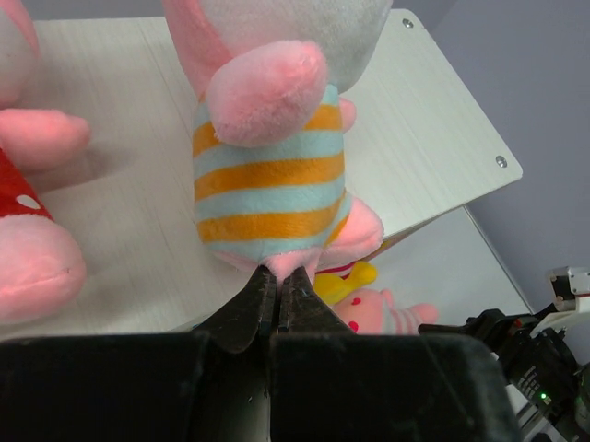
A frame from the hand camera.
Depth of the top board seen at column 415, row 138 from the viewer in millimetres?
About 281 millimeters.
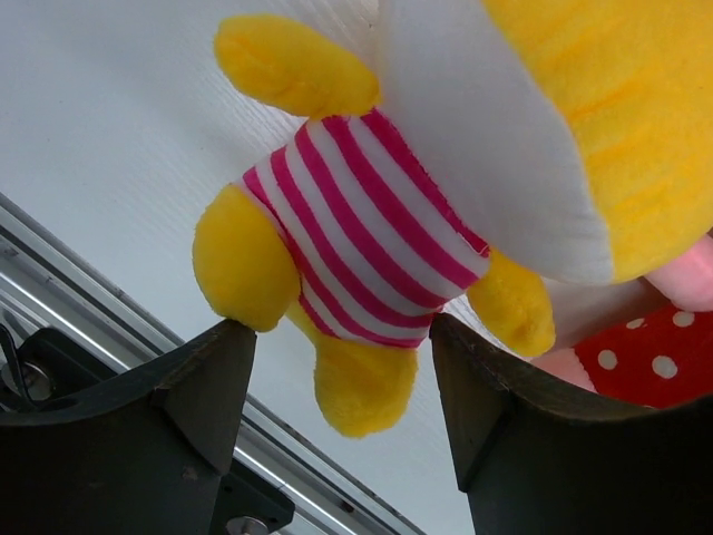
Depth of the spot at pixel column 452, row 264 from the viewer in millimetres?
About 130 millimeters.
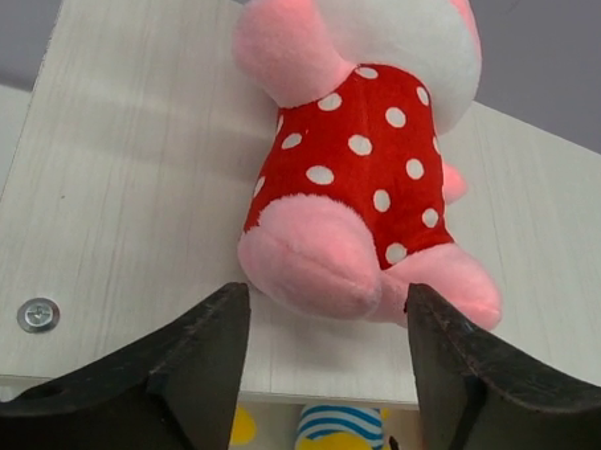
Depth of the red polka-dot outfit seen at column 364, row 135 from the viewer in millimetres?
About 178 millimeters.
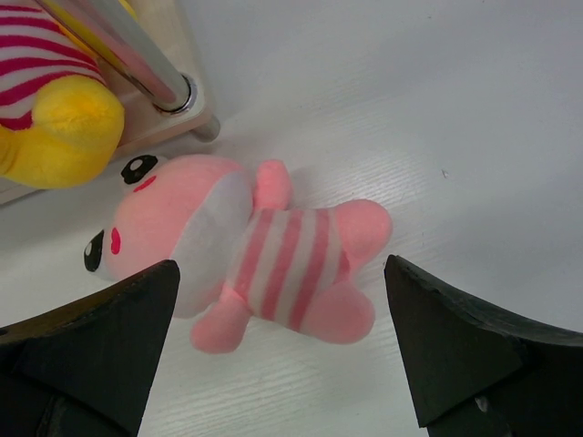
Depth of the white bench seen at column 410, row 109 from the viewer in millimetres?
About 286 millimeters.
